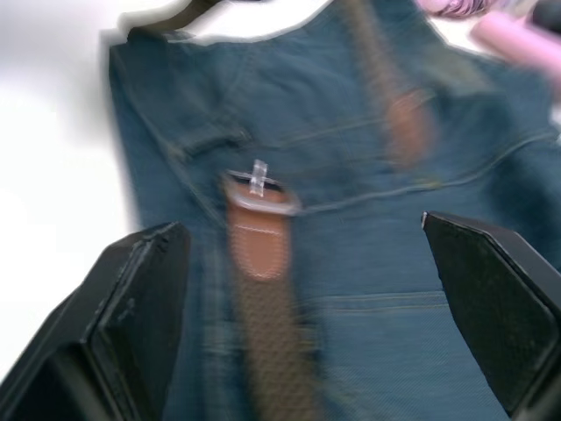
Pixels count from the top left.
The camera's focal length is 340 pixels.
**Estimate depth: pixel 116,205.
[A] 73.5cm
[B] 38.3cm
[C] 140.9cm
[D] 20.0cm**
D

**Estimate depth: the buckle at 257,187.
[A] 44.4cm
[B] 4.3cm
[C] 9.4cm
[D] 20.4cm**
D

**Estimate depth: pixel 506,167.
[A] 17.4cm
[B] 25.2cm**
B

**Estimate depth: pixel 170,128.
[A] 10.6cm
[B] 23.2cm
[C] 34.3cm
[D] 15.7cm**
B

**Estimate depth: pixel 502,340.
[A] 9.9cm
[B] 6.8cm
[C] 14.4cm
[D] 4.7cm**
B

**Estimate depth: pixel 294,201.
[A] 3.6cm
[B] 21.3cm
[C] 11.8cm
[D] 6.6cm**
B

